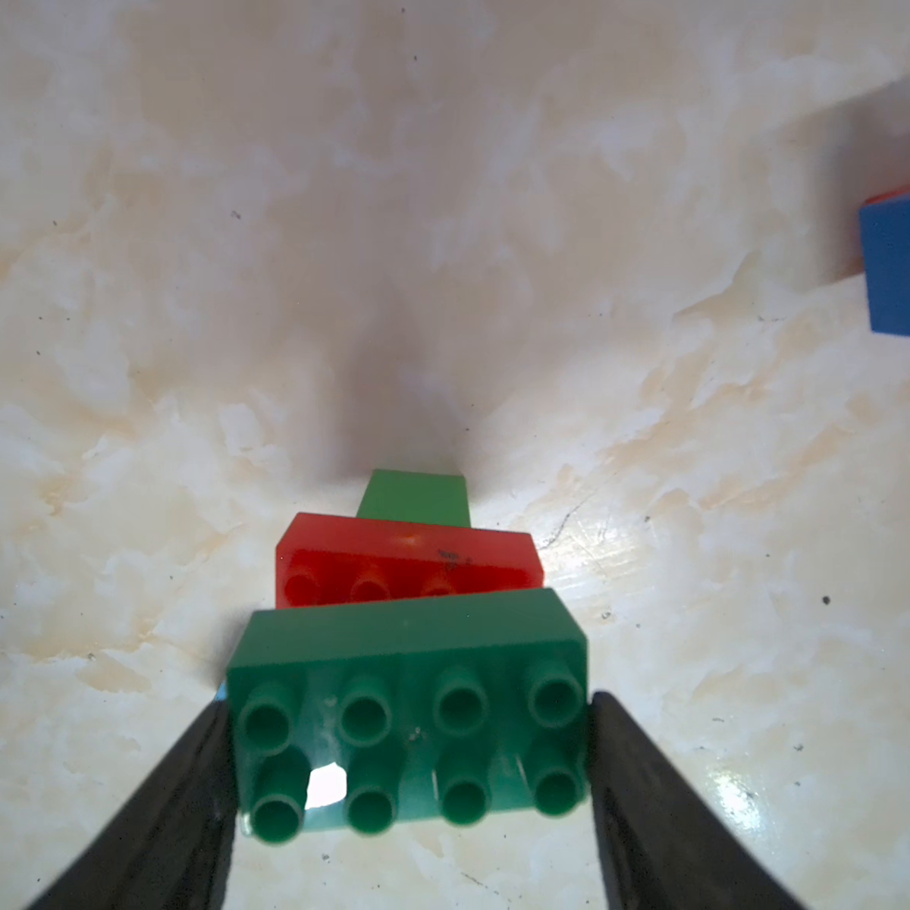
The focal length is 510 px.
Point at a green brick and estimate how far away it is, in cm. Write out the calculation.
Position in the image: (429, 693)
Opposite edges: (234, 729), (585, 701)
Size in pixels = sqrt((585 - 234)**2 + (729 - 701)**2) = 352 px
Physical size ~ 5.6 cm
Depth = focal length * physical size / size in pixels = 510 * 5.6 / 352 = 8.1 cm
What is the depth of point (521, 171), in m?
0.153
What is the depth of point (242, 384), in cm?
17.2
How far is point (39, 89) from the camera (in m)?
0.154
